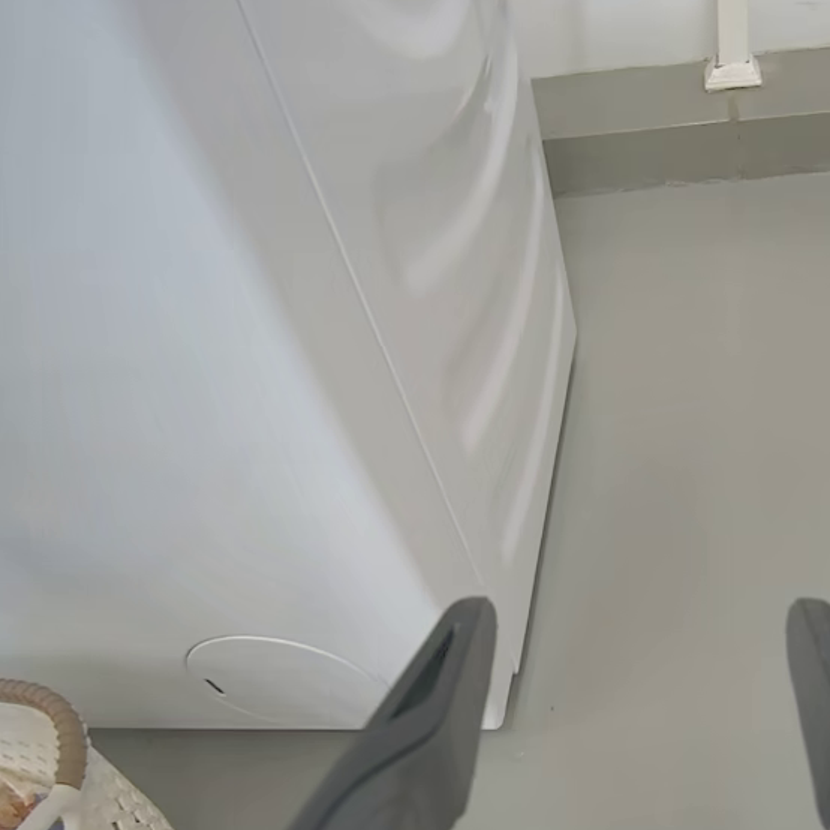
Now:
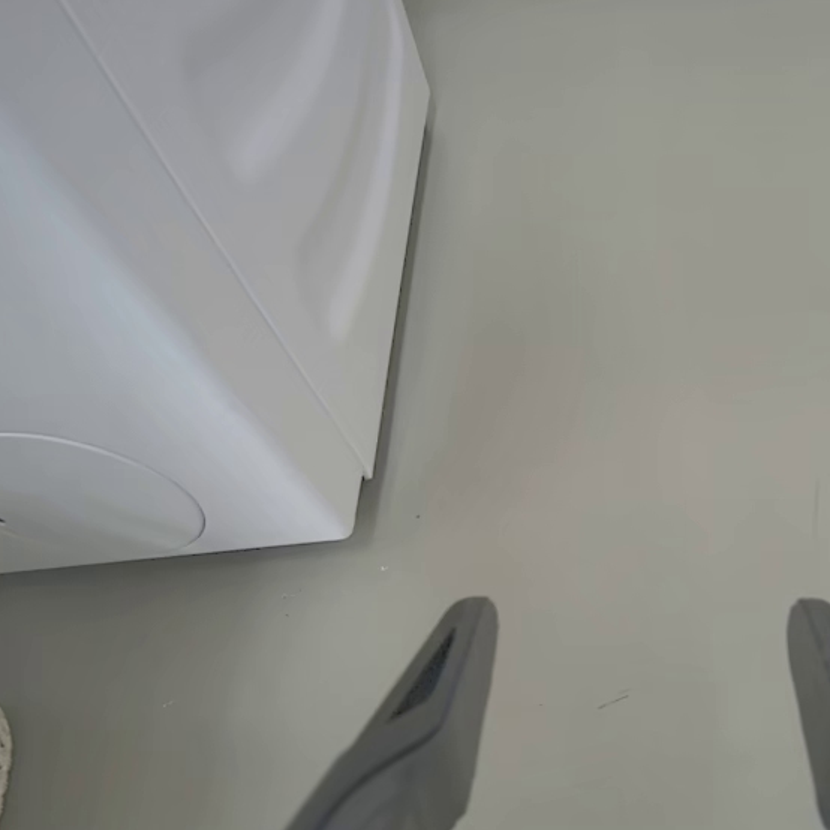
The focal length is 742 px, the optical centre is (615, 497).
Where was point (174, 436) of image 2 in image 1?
[390, 648]
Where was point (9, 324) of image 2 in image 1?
[303, 568]
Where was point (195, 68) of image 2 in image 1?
[452, 377]
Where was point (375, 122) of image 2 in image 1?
[543, 370]
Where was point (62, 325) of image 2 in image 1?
[341, 572]
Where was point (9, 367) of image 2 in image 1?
[287, 593]
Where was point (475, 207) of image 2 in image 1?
[611, 432]
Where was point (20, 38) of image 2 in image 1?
[372, 395]
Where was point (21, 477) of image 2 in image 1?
[255, 663]
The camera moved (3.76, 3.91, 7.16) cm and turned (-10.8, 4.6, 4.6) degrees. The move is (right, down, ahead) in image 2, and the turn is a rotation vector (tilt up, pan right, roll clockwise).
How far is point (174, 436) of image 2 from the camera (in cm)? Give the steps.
Match in image 1: (390, 648)
Lens distortion: small
Without the rotation = (390, 648) rotated by (10.8, -4.6, -4.6) degrees = (337, 528)
Parallax in x = 337 - 174 = 163 px
Pixels from centre = 337 - 615 = -278 px
Depth = (focal length * move right - pixels from centre * move ahead) / parallax = (742 * 3.76 - (-278) * 7.16) / 163 = (2789.92 - (-1990.48)) / 163 = 4780.4 / 163 = 29.3 cm
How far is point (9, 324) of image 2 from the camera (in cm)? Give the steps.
Match in image 1: (303, 568)
Lens distortion: too large to triangulate
Estimated depth ≈ 23.2 cm
